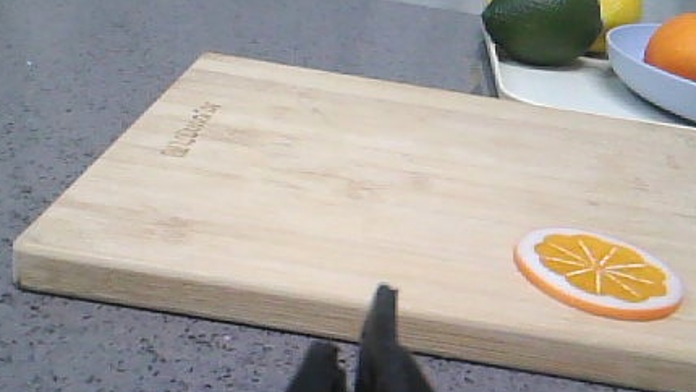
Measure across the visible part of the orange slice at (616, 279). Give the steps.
Real span ~ 5.8 cm
Opposite edges: (517, 246), (680, 301)
Span in the image = sqrt((680 - 517)**2 + (301 - 246)**2) = 172 px
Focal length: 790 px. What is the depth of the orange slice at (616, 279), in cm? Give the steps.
Distance = focal length * real span / span in the image = 790 * 5.8 / 172 = 26.6 cm
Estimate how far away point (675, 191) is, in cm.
37.4
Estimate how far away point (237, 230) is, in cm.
28.0
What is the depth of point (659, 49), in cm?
51.8
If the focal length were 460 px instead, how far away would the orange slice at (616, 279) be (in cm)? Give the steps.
Distance = focal length * real span / span in the image = 460 * 5.8 / 172 = 15.5 cm
